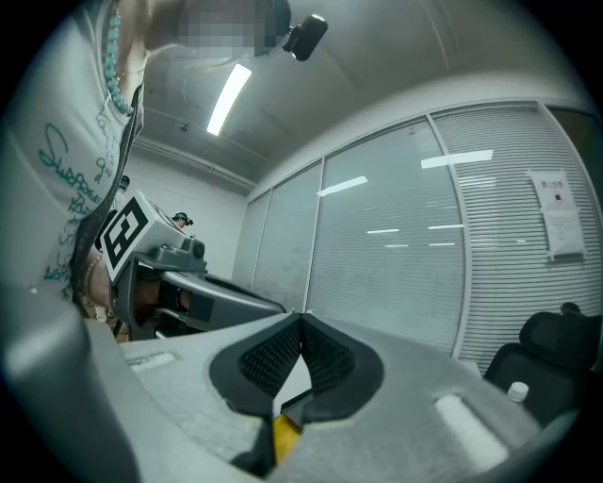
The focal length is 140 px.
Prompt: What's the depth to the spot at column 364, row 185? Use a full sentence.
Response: The camera sees the spot at column 364, row 185 at a depth of 1.10m.

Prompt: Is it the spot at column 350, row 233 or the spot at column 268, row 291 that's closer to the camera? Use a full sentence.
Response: Of the spot at column 350, row 233 and the spot at column 268, row 291, the shallower in depth is the spot at column 350, row 233.

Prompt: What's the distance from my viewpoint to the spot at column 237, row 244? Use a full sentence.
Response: The spot at column 237, row 244 sits 3.10m from the camera.

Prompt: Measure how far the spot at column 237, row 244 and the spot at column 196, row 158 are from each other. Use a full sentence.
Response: In the real scene, the spot at column 237, row 244 and the spot at column 196, row 158 are separated by 2.10m, point to point.

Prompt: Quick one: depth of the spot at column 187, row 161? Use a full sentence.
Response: The spot at column 187, row 161 appears at a camera distance of 2.24m.

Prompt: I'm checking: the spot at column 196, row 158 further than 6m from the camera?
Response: No

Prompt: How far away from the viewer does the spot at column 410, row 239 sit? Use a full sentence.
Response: The spot at column 410, row 239 appears at a camera distance of 0.76m.

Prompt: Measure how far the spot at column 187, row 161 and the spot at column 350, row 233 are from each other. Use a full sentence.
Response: As the crow flies, the spot at column 187, row 161 to the spot at column 350, row 233 is 3.41m.

